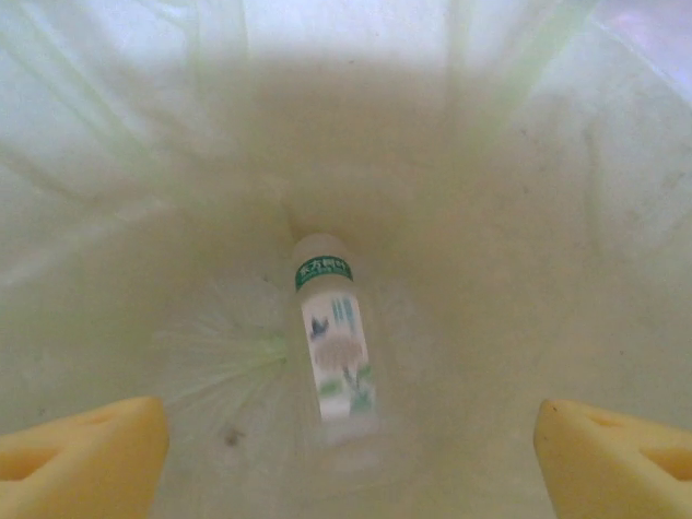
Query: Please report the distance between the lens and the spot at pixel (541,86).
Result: Estimated at 12.0 centimetres.
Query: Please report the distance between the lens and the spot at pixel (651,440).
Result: Estimated at 7.2 centimetres.
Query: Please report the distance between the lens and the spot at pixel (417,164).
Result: Estimated at 17.8 centimetres.
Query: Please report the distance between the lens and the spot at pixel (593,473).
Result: Estimated at 7.5 centimetres.
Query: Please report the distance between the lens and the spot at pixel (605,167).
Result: Estimated at 12.4 centimetres.
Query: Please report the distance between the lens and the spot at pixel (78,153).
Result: Estimated at 15.9 centimetres.
